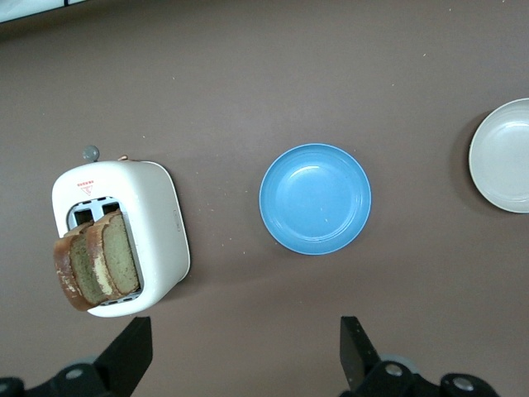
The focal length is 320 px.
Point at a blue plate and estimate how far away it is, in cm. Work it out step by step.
Position in the image: (315, 199)
Opposite edges: (259, 199), (371, 199)
Size in the image = 371 - 259 = 112 px
Physical size ≈ 20.0 cm
Distance = focal length · physical size / size in the image = 320 · 20.0 / 112 = 57.1 cm
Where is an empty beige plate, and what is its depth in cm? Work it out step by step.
Position in the image: (502, 155)
Opposite edges: (498, 107), (498, 207)
Size in the image = 207 - 107 = 100 px
Physical size ≈ 17.4 cm
Distance = focal length · physical size / size in the image = 320 · 17.4 / 100 = 55.7 cm
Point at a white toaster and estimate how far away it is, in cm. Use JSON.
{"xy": [157, 223], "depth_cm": 47.9}
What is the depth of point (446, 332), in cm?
60.6
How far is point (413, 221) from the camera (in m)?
0.591
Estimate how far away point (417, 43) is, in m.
0.565
